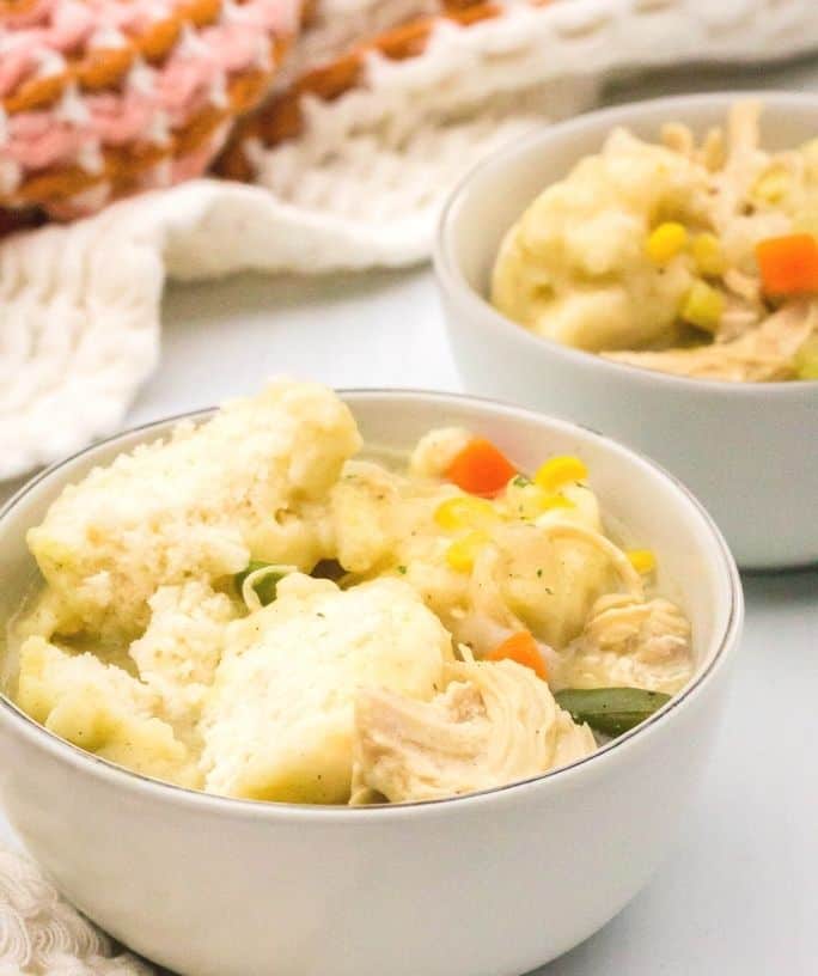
Question: Are the camera and the corn kernel @ (465,513) less than 10 inches apart? Return a boolean.
Answer: False

Question: What's the depth to the fluffy dumpling @ (195,505)?
Answer: 18.4 inches.

Question: Compute the depth of the green bean @ (610,707) in camera coordinates.
Answer: 17.3 inches.

Question: Is the shredded chicken @ (461,734) nearer the camera than the orange carrot @ (481,468), or is it the reverse?
Answer: The shredded chicken.

